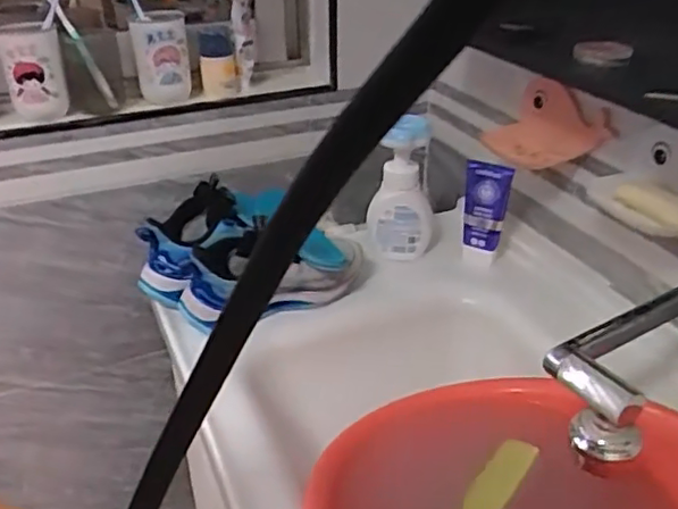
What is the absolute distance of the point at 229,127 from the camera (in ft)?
3.36

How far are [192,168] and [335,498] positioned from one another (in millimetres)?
585

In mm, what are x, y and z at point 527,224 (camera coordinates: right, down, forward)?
(264, -42, 961)

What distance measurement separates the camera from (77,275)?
3.382ft

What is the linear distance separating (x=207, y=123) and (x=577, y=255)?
55.3 cm

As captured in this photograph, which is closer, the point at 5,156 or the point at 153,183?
the point at 5,156

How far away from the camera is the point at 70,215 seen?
3.250 ft

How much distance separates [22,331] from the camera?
1.02 m

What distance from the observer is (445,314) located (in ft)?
2.84

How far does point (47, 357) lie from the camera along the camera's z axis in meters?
1.06

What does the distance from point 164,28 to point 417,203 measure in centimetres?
43.4

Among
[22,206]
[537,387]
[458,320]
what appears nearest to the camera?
[537,387]

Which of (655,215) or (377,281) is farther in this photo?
(377,281)

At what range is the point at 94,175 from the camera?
3.200 ft

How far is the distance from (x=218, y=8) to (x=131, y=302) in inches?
20.49

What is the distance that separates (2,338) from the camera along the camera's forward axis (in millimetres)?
1019

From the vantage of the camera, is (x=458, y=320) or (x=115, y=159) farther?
(x=115, y=159)

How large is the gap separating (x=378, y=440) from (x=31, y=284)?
61.0 cm

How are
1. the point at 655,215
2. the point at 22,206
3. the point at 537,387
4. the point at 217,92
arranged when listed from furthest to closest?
1. the point at 217,92
2. the point at 22,206
3. the point at 537,387
4. the point at 655,215

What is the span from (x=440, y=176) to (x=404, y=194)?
32.3 centimetres

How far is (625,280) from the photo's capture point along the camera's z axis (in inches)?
32.67

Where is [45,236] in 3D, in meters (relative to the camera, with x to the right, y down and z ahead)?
(-0.420, -0.025, 0.985)

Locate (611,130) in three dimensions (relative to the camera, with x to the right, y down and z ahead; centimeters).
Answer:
(31.7, -14.5, 79.9)
